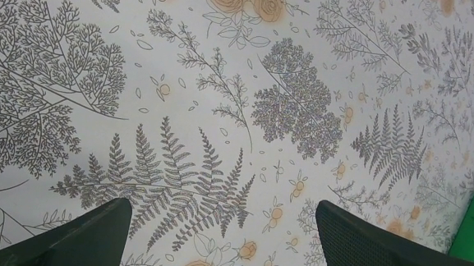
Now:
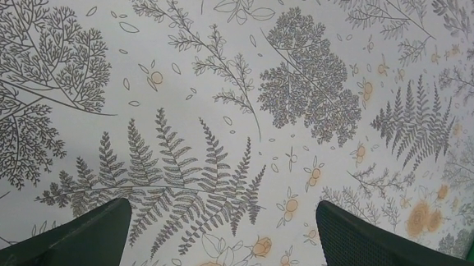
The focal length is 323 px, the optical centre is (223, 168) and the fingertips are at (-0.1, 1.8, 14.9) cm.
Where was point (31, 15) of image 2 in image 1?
[64, 28]
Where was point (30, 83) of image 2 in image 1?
[57, 86]
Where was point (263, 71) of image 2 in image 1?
[257, 90]
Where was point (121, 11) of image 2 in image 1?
[139, 31]
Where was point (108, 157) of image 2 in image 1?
[117, 156]
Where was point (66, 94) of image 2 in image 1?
[86, 97]
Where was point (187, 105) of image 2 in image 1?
[189, 115]
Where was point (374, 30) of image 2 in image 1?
[355, 62]
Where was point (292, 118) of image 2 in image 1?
[281, 134]
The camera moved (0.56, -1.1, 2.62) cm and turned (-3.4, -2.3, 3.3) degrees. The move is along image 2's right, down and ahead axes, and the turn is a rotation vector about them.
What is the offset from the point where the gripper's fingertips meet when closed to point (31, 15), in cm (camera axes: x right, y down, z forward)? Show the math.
In image 1: (64, 28)
Lens distortion: small
Without the rotation = (64, 28) rotated by (3.4, 2.3, -3.3) degrees = (67, 17)
Shift in x = 67 − 31 = 36 px
Pixels from centre = 67 − 223 = -156 px
Depth = (focal length × move right − pixels from centre × move ahead) ÷ shift = (323 × 0.56 − (-156) × 2.62) ÷ 36 = (180.88 − (-408.72)) ÷ 36 = 589.6 ÷ 36 = 16.4 cm
Right of the camera ≈ -9.9 cm
Down from the camera ≈ -7.9 cm
Offset = (right, down, depth) − fingertips = (-9.9, -7.9, 16.4) − (-0.1, 1.8, 14.9) = (-9.8, -9.7, 1.5) cm
Would closing now pinch that exact spot? no
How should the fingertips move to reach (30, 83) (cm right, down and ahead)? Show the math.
In image 1: (57, 86)
Lens distortion: small
Without the rotation = (57, 86) rotated by (3.4, 2.3, -3.3) degrees = (66, 76)
Shift in x = 66 − 30 = 36 px
Pixels from centre = 66 − 223 = -157 px
Depth = (focal length × move right − pixels from centre × move ahead) ÷ shift = (323 × 0.56 − (-157) × 2.62) ÷ 36 = (180.88 − (-411.34)) ÷ 36 = 592.22 ÷ 36 = 16.5 cm
Right of the camera = (x − centre x) × depth ÷ focal length = (30 − 223) × 16.5 ÷ 323 = -9.9 cm
Down from the camera = (y − centre y) × depth ÷ focal length = (83 − 168) × 16.5 ÷ 323 = -4.3 cm
Offset = (right, down, depth) − fingertips = (-9.9, -4.3, 16.5) − (-0.1, 1.8, 14.9) = (-9.8, -6.1, 1.6) cm
Would closing now pinch that exact spot? no
